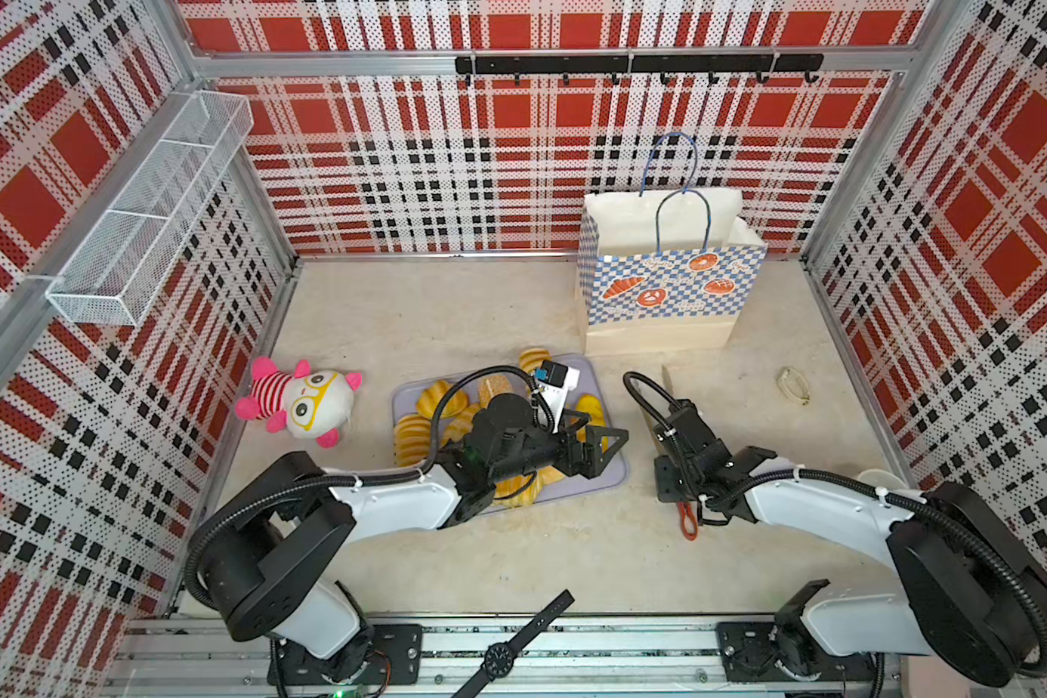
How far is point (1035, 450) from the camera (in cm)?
73.1
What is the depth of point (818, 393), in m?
1.016
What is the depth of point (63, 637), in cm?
67.2
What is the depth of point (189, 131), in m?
0.911
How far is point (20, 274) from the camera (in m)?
0.619
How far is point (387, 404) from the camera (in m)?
0.996
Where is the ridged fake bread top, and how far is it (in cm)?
(532, 359), 100.8 cm
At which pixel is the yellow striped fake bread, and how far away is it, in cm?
(590, 403), 95.1 cm
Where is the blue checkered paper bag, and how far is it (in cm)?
(666, 263), 88.8 cm
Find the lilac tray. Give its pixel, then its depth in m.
(498, 415), 0.658 m
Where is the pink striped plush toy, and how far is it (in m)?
(305, 401), 0.918 m
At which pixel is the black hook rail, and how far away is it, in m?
(564, 66), 0.899 m
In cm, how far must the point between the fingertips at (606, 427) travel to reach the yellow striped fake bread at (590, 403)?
14.4
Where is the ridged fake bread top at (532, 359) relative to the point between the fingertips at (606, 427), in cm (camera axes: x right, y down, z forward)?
-10.6, -8.1, 20.1
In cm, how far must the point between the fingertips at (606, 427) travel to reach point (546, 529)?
19.7
